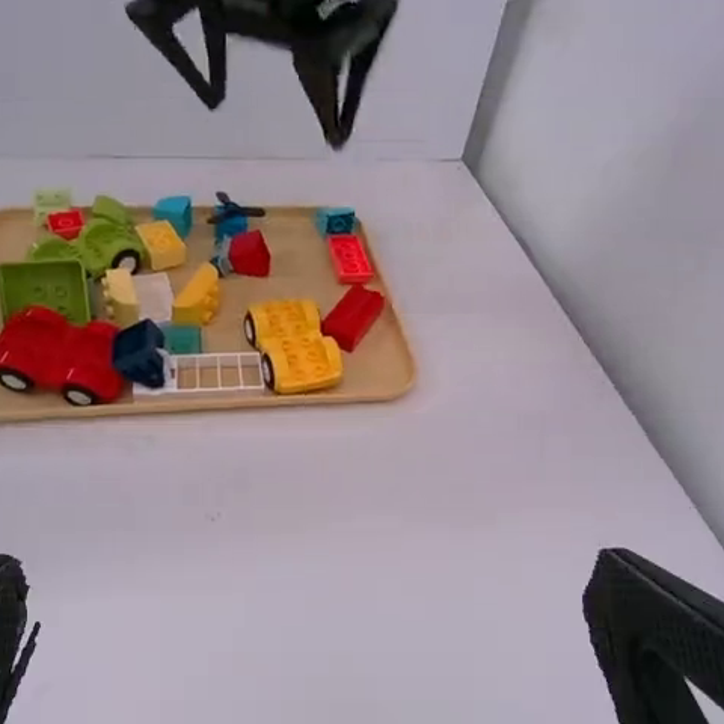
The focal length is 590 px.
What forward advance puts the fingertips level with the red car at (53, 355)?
31.2 centimeters.
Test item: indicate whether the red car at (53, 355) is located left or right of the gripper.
Left.
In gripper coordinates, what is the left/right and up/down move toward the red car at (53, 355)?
Left: 18.3 centimeters, down: 10.2 centimeters.
